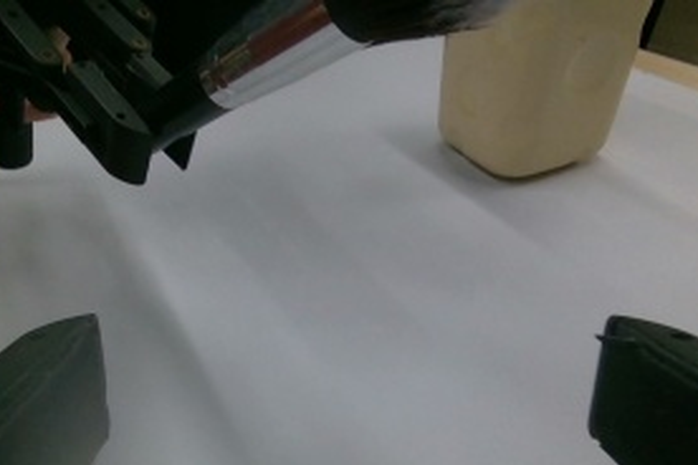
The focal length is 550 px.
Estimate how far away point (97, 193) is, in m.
0.348
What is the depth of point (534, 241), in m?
0.273
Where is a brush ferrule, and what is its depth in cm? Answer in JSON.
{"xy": [264, 64], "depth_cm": 12.5}
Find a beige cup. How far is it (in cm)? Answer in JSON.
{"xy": [534, 82], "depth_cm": 27.5}
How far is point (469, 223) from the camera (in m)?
0.291
